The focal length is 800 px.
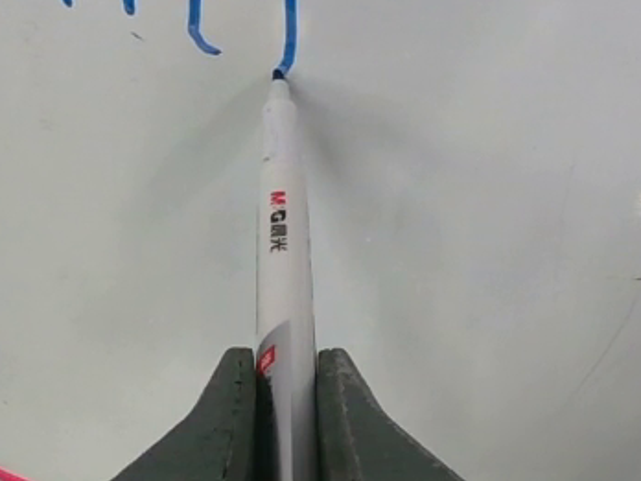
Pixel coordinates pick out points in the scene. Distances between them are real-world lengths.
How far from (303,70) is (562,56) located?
0.06 meters

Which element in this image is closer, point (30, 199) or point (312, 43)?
point (312, 43)

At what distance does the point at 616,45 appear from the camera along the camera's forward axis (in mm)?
162

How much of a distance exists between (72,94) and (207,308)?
7.1cm

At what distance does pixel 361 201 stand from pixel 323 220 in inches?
0.47

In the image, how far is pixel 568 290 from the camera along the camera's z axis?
0.20 m

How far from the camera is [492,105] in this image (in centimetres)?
17.6

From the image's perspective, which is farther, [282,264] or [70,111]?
[70,111]

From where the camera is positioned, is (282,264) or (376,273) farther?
(376,273)

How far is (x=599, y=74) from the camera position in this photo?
16.6 centimetres

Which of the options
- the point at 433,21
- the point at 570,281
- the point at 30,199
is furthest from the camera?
the point at 30,199

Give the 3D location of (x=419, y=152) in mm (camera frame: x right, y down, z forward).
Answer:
(23, -20, 186)

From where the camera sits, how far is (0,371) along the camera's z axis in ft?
0.91

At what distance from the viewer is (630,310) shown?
0.19m

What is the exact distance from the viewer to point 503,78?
172mm

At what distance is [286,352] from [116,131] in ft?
0.34

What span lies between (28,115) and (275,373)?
124mm

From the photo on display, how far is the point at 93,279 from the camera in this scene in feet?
0.78

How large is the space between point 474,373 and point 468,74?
0.277 feet

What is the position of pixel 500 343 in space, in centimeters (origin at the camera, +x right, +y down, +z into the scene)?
(4.7, 2.7, 20.9)

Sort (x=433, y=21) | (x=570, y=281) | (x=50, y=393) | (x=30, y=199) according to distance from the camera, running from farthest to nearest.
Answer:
(x=50, y=393), (x=30, y=199), (x=570, y=281), (x=433, y=21)

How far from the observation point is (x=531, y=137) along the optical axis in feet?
0.58

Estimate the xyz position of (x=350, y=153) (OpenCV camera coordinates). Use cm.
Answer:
(0.7, -2.1, 19.2)
